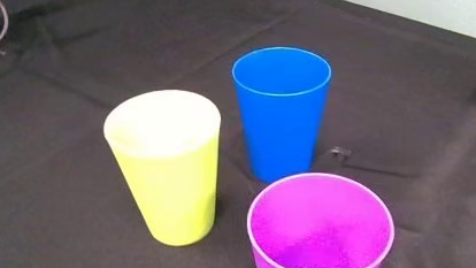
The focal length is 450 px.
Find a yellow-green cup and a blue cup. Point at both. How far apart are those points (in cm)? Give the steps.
Yellow-green cup: pixel (162, 134), depth ≈ 28.2 cm
Blue cup: pixel (282, 82), depth ≈ 33.0 cm
Difference in the image plane ≈ 8.8 cm
Depth difference = 33.0 − 28.2 = 4.8 cm
Straight-line distance = √(difference in the image plane² + depth difference²) = √(8.8² + 4.8²) = 10.0 cm
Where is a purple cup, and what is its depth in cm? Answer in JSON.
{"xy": [320, 230], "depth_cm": 24.3}
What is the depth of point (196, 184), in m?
0.254
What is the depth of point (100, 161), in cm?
35.4
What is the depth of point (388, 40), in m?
0.504
